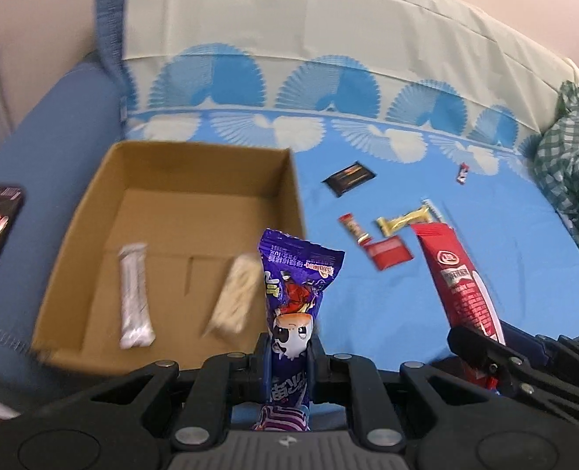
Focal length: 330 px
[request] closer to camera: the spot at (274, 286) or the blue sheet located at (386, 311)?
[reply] It's the spot at (274, 286).
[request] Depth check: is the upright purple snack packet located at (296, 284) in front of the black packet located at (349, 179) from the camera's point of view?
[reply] yes
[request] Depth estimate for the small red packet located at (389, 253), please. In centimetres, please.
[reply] About 55.5 centimetres from the camera.
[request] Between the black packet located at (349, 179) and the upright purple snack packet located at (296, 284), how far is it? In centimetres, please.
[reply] Around 55.9 centimetres.
